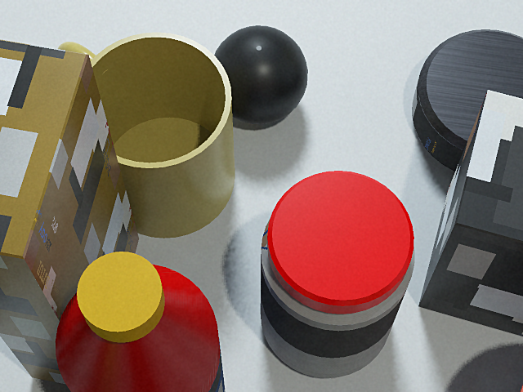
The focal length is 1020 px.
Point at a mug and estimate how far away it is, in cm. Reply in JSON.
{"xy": [166, 122], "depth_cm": 60.6}
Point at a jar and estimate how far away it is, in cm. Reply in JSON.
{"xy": [334, 272], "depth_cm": 44.6}
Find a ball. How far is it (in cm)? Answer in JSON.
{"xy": [263, 73], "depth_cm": 56.3}
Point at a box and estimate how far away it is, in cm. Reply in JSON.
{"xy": [52, 195], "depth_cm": 39.0}
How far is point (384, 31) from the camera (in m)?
0.638
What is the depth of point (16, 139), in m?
0.388
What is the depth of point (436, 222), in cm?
58.4
